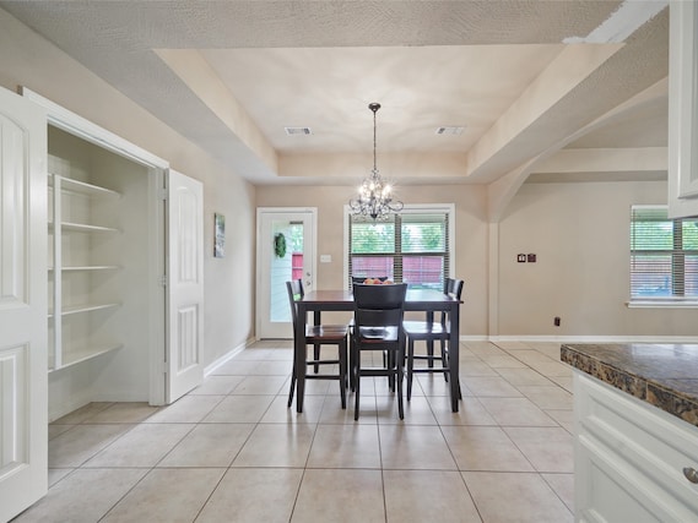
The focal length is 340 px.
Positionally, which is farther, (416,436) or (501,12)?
(416,436)

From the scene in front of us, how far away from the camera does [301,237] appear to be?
16.9 feet

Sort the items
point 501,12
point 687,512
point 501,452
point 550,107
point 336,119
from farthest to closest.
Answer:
point 336,119 → point 550,107 → point 501,452 → point 501,12 → point 687,512

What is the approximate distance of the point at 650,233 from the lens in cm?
467

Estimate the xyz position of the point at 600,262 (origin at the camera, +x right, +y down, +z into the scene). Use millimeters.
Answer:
(3625, 18, 4717)

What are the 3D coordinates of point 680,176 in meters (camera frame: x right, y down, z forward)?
(0.99, -0.25, 0.97)

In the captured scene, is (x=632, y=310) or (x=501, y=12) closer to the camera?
(x=501, y=12)

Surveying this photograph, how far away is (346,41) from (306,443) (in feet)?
7.81

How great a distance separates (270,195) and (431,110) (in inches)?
109

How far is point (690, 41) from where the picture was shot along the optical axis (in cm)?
91

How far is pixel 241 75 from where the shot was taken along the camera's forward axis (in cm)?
266

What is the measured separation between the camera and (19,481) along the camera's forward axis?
63.3 inches

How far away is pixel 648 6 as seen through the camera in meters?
1.48

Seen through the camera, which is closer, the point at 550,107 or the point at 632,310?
the point at 550,107

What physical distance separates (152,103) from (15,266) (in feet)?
4.94

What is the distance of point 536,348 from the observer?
4479mm

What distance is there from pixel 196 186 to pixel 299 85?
1.33 metres

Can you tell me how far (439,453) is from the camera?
206cm

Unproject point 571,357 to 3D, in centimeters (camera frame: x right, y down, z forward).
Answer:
(76, 33, 112)

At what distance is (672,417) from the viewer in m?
0.75

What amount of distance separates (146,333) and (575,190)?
5549mm

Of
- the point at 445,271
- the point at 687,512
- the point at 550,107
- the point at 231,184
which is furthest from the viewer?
the point at 445,271

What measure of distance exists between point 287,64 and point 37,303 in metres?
2.11
